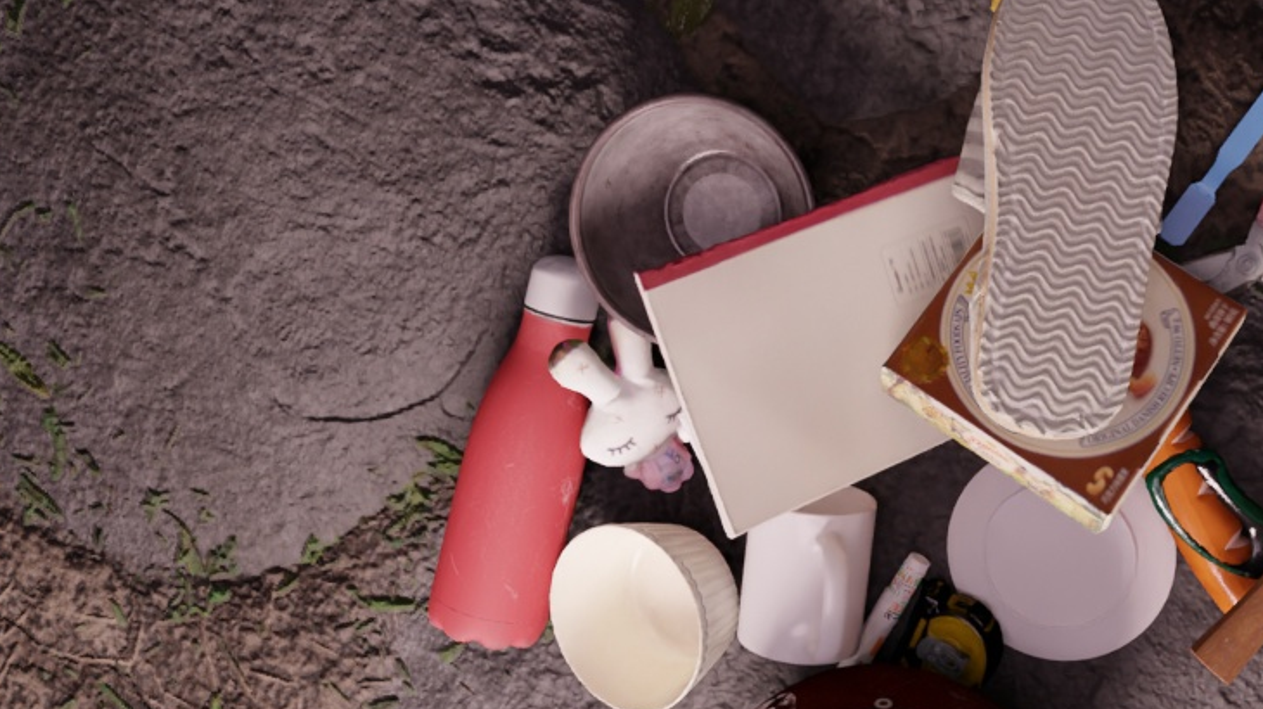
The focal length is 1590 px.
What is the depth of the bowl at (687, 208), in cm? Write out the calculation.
Opposite edges: (579, 269), (767, 122)
Physical size ≈ 13.8 cm
Apparent size = √((767 - 579)² + (269 - 122)²) = 239 px
Distance from the camera = focal length · physical size / apparent size = 1590 · 13.8 / 239 = 91.8 cm
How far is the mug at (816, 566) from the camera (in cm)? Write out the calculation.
Opposite edges: (829, 495), (829, 666)
Physical size ≈ 9.9 cm
Apparent size = 666 - 495 = 171 px
Distance from the camera = focal length · physical size / apparent size = 1590 · 9.9 / 171 = 92.1 cm
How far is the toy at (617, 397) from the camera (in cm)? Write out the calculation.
Opposite edges: (609, 319), (678, 489)
Physical size ≈ 11.0 cm
Apparent size = √((678 - 609)² + (489 - 319)²) = 183 px
Distance from the camera = focal length · physical size / apparent size = 1590 · 11.0 / 183 = 95.6 cm
